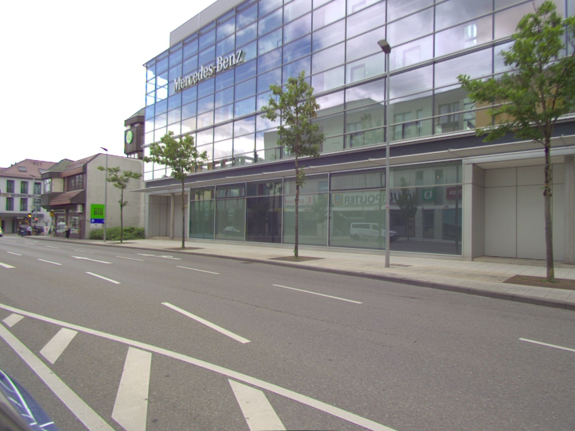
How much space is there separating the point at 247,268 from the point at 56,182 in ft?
131

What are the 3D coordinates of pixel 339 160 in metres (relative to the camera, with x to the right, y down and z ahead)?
(2.82, -2.93, 19.35)

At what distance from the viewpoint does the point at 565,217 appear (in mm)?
13863

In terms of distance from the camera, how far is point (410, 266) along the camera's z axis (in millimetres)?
12704

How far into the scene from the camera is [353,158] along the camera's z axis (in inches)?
737

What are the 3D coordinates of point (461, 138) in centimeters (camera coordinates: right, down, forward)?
(740, -319, 1495)

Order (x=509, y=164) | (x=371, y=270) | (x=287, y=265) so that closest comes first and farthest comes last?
(x=371, y=270) < (x=287, y=265) < (x=509, y=164)

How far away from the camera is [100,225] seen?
3934cm

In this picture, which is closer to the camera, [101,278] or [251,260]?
[101,278]

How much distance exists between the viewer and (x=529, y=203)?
1474 centimetres

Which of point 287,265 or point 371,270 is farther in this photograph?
point 287,265

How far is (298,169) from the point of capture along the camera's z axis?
63.4 feet

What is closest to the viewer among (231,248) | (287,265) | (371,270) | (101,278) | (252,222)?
(101,278)

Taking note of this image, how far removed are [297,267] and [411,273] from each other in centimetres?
441

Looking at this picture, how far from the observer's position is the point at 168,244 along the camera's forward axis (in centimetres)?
2704

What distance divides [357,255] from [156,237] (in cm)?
2353

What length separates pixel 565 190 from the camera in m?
13.9

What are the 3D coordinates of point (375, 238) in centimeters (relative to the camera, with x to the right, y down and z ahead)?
(442, 112, 1782)

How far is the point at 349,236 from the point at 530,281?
32.8 ft

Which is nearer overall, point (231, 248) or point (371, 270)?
point (371, 270)

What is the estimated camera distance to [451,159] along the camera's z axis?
614 inches

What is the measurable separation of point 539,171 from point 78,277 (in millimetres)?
17156

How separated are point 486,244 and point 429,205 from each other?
3064 mm
